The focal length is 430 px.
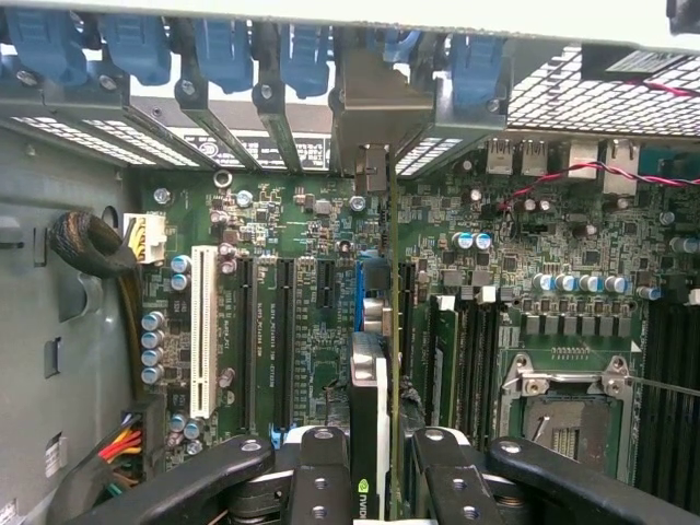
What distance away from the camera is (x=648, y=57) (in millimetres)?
88

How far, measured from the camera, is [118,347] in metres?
0.214

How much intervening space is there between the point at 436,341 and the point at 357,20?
0.172 metres

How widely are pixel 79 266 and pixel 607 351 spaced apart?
262 mm

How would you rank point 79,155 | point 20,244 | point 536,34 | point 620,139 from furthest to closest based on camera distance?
point 620,139 → point 79,155 → point 20,244 → point 536,34

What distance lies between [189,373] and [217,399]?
20 millimetres

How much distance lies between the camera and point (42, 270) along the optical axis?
156 mm

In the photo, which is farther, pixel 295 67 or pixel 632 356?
pixel 632 356

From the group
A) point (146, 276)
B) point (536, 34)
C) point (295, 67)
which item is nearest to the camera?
point (536, 34)

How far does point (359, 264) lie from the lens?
0.730ft

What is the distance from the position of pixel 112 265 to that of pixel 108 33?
0.311ft

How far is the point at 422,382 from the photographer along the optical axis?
0.760ft

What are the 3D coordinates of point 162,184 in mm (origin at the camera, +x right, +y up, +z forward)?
(-95, 43, 219)

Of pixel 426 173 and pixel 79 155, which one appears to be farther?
pixel 426 173

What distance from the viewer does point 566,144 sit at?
0.671ft

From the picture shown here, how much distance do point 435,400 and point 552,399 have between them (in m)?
0.069

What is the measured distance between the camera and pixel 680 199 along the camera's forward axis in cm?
23.5

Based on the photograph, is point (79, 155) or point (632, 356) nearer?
point (79, 155)

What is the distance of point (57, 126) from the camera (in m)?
0.134

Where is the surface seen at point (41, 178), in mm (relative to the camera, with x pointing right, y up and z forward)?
(-111, 32, 153)

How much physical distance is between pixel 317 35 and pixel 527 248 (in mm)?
173

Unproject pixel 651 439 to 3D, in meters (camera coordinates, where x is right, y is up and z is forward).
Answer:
(0.172, -0.098, 0.242)

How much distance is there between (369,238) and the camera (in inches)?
8.93
